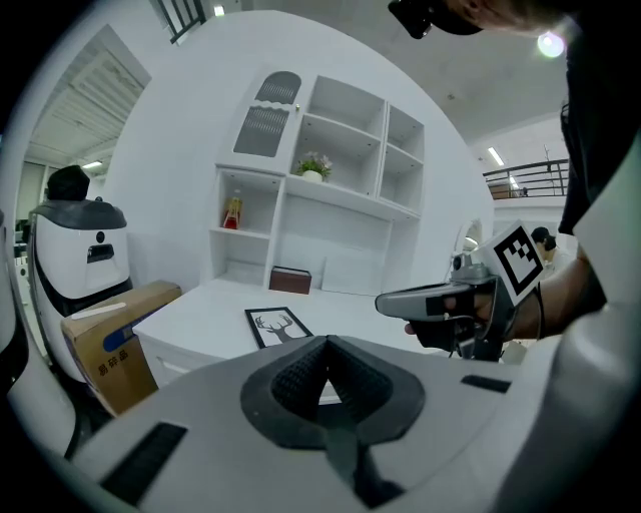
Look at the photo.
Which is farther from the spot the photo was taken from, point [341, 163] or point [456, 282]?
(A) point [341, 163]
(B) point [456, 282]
(A)
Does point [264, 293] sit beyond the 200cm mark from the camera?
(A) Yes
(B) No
(B)
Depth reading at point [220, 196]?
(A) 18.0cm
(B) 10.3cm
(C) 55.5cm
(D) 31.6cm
(C)
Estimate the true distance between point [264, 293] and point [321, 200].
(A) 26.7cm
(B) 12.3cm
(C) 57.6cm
(C)
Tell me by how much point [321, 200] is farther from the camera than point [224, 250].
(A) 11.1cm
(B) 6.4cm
(A)
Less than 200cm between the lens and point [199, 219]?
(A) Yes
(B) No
(A)
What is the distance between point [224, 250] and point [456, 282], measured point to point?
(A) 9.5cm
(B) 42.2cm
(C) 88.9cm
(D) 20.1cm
(C)
